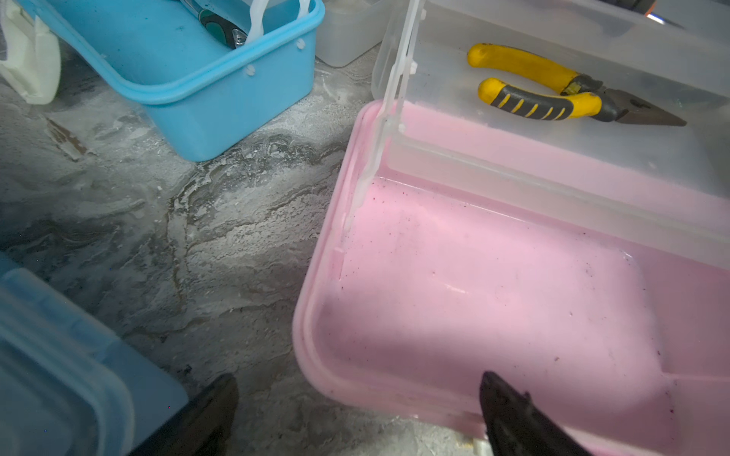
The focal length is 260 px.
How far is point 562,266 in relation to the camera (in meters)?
0.196

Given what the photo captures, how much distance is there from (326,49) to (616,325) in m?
0.330

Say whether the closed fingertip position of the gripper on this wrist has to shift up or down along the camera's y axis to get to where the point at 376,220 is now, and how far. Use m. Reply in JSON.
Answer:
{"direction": "up", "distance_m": 0.048}

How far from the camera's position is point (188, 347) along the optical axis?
0.497 ft

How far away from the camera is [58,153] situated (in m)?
0.190

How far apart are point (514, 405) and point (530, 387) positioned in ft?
0.408

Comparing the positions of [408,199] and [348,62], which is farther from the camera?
[348,62]

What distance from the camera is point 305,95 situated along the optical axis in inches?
9.65

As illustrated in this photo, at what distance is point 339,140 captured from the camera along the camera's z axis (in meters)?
0.222

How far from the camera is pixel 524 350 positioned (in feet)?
0.565

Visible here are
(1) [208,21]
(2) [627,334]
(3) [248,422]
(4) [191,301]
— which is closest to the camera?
(3) [248,422]

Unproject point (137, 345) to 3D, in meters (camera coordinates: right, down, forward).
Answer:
(-0.130, 0.071, 0.149)

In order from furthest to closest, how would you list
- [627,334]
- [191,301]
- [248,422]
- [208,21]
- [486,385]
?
[208,21]
[627,334]
[191,301]
[248,422]
[486,385]

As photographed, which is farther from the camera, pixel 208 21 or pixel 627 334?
pixel 208 21

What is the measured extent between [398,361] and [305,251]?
9.1 cm

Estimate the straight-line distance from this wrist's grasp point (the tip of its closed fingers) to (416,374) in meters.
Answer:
0.085

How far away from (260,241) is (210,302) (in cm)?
4.7

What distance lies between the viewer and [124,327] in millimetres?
152

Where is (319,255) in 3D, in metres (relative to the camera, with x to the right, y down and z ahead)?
(-0.020, 0.018, 0.126)

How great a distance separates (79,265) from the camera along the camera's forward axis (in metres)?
0.163

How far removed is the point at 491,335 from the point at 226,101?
0.241m

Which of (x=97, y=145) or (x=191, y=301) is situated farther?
(x=97, y=145)

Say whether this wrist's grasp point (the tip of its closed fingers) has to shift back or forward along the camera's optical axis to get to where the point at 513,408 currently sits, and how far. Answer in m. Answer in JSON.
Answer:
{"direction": "back", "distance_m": 0.021}

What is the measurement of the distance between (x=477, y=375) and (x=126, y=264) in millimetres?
238

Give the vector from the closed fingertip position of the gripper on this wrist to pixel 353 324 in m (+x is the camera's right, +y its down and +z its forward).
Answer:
(-0.005, 0.015, 0.071)

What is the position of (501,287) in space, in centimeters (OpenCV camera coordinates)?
(10.3, 4.8, 18.5)

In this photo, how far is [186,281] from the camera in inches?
6.55
